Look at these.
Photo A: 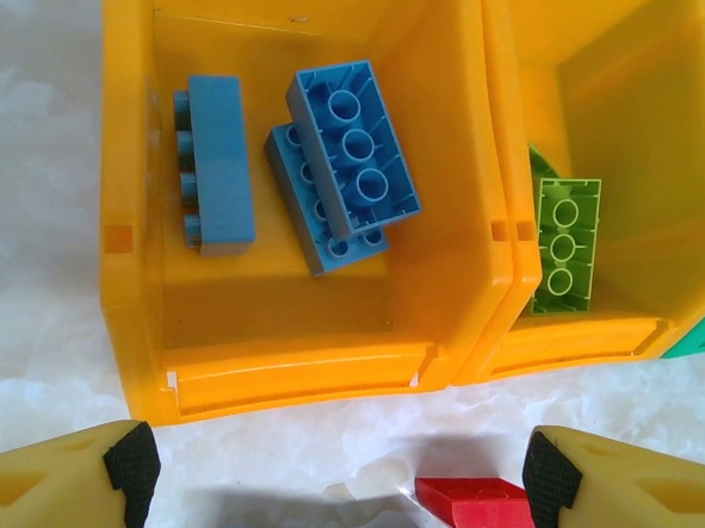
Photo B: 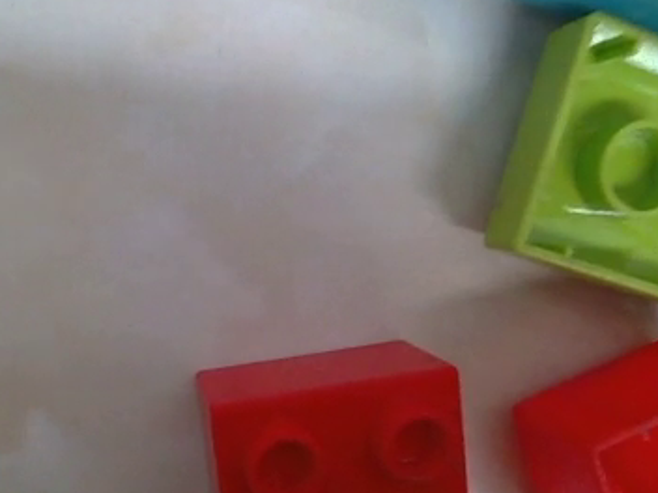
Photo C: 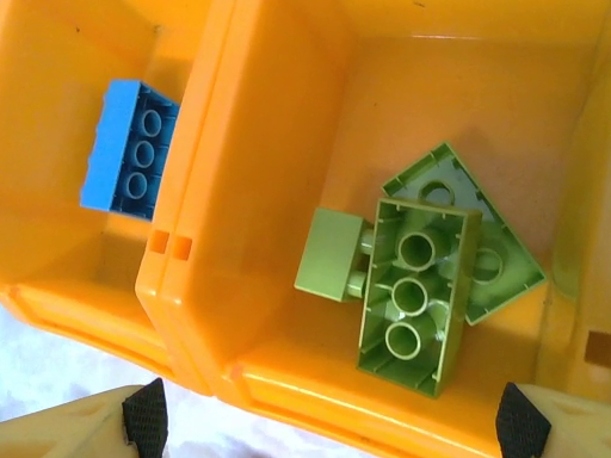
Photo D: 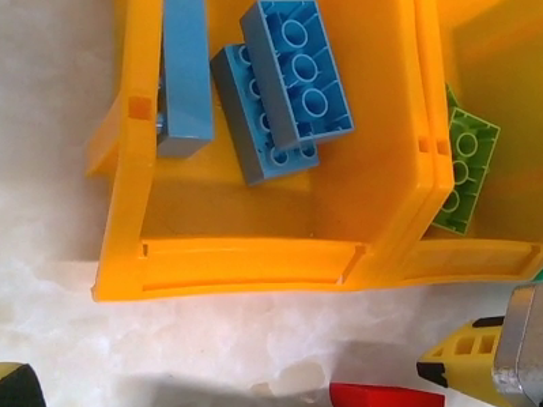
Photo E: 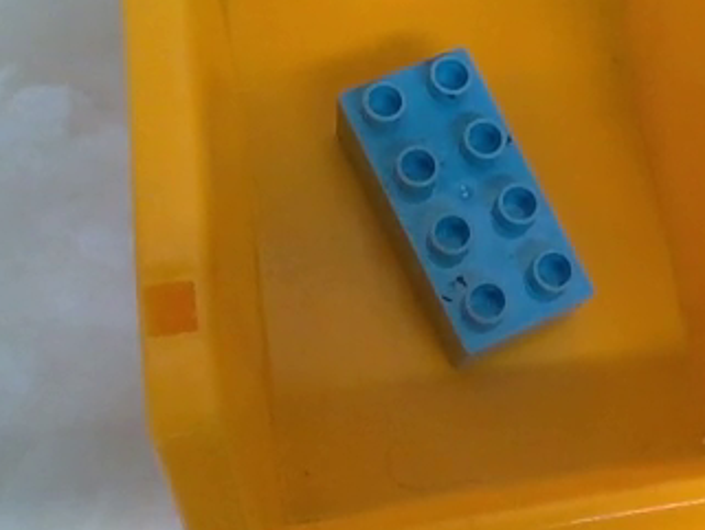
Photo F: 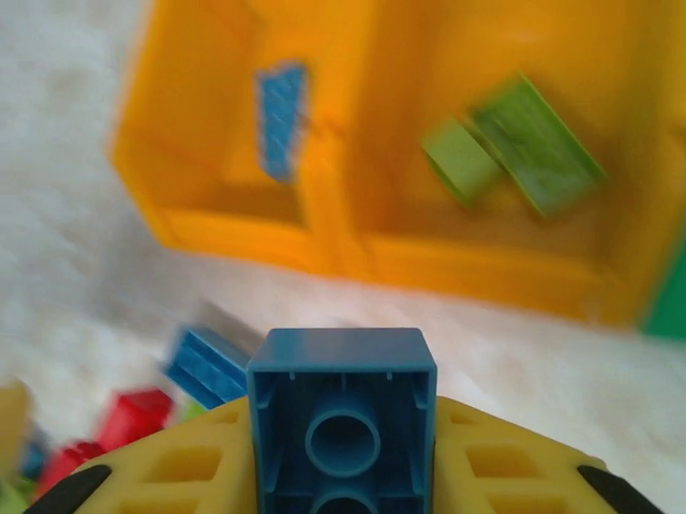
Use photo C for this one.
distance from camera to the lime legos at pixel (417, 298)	161mm
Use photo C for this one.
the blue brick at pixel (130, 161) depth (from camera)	231mm
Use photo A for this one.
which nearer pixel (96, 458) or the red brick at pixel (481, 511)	pixel (96, 458)
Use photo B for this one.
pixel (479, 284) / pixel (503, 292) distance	4mm
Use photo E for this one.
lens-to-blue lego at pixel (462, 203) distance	187mm
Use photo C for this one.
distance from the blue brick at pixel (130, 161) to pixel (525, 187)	179mm
